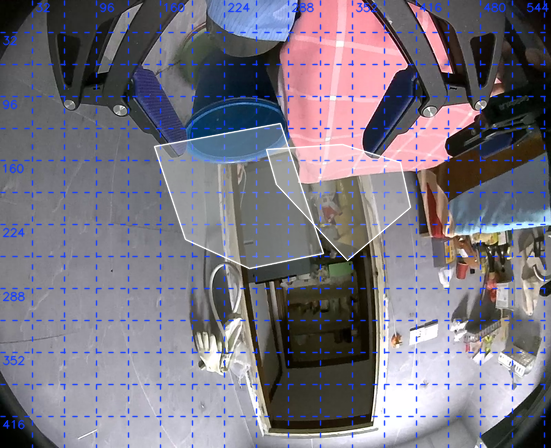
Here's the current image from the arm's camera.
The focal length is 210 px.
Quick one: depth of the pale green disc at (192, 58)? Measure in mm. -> 465 millimetres
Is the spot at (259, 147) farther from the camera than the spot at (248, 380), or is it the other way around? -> the spot at (248, 380)
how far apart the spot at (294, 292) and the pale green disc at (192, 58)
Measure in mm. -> 2222 millimetres
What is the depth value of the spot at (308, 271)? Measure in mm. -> 1296 millimetres
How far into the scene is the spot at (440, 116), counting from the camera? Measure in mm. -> 288 millimetres
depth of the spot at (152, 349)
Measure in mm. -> 522 millimetres
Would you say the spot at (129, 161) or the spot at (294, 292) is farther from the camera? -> the spot at (294, 292)
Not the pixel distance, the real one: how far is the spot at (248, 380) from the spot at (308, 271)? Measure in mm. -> 774 millimetres
